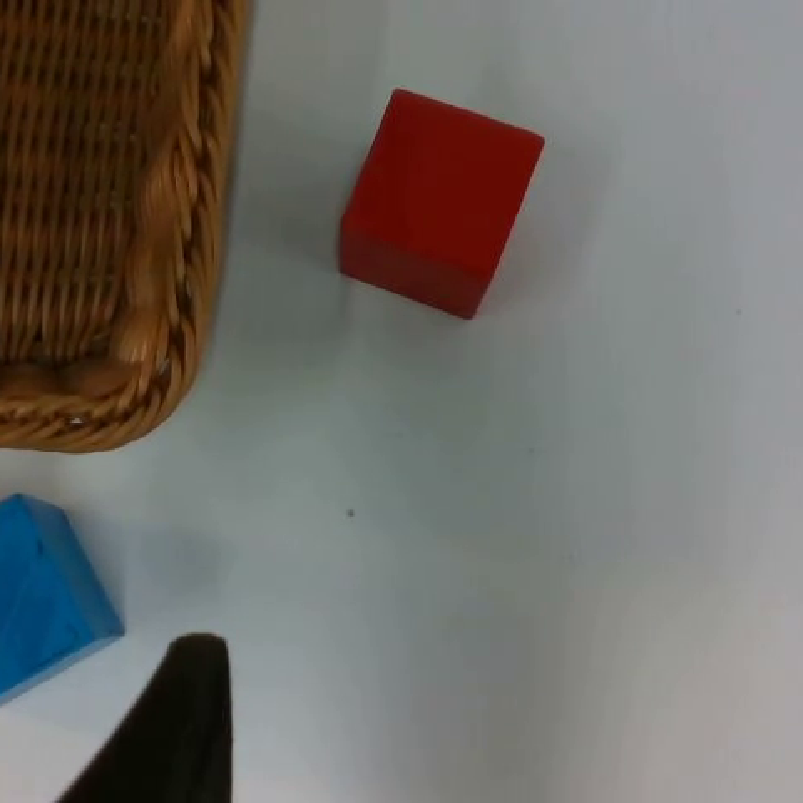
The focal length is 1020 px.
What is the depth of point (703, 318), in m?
0.35
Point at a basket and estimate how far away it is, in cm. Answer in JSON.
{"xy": [47, 330], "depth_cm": 34.3}
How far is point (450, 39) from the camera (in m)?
0.37
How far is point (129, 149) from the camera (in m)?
0.35
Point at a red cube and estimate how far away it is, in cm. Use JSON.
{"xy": [445, 176], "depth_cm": 30.9}
